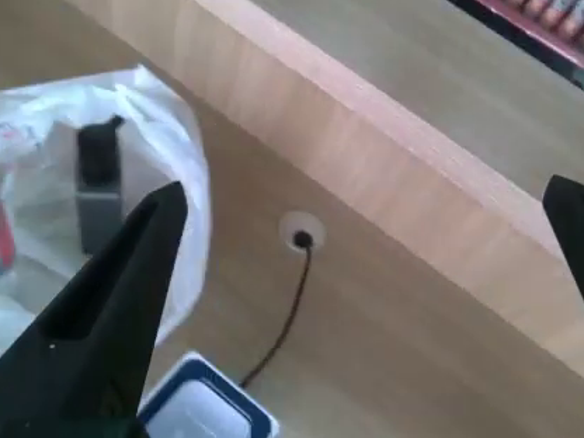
Q: Which is farther out, the spot at (129, 136) or the spot at (295, 229)?
A: The spot at (295, 229).
Q: Taking the spot at (141, 114) as the reference, how far behind it is the spot at (266, 170) in depth, in inches? A rough figure will do.
A: 8 inches.
Q: Which is nearer to us in this shot, the spot at (23, 79) or the spot at (263, 385)?
A: The spot at (263, 385).
Q: What's the distance to the spot at (270, 219) from the camera position, in inches? A rough figure will do.
A: 21 inches.
Q: Can you estimate how far the spot at (263, 385) is from the spot at (270, 219), in inches? A rough figure will do.
A: 8 inches.
Q: how far is the spot at (295, 229) from the spot at (266, 170) in real life
(Unit: inches) A rough figure will do.
A: 4 inches.
